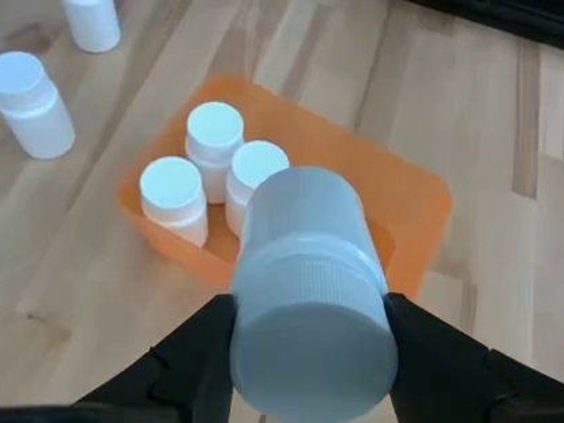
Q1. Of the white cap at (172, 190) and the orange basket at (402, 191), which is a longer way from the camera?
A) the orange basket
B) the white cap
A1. A

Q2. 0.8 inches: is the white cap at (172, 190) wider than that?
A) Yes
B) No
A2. A

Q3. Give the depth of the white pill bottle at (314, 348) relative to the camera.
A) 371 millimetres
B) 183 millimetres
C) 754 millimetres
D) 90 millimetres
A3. D

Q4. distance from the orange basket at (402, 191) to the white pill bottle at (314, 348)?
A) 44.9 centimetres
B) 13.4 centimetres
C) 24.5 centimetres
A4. C

